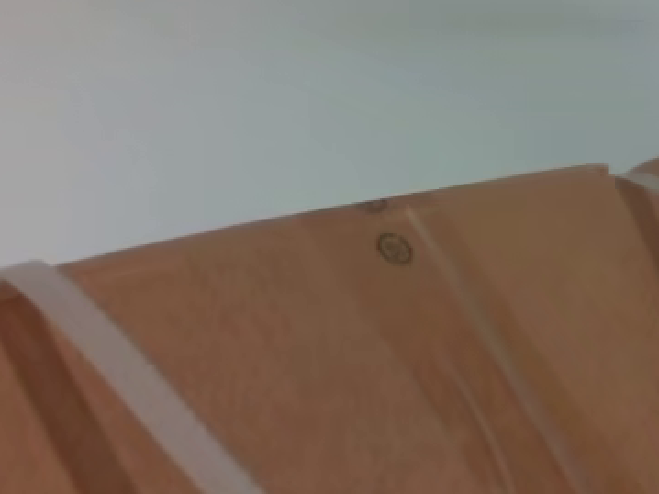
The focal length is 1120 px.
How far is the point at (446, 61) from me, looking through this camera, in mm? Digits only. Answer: 756
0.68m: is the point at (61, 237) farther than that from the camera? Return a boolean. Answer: False
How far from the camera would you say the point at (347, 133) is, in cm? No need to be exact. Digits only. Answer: 65
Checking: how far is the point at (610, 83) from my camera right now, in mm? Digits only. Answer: 821
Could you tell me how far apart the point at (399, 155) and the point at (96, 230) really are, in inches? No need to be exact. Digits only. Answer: 8
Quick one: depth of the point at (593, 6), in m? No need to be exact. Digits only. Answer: 0.92
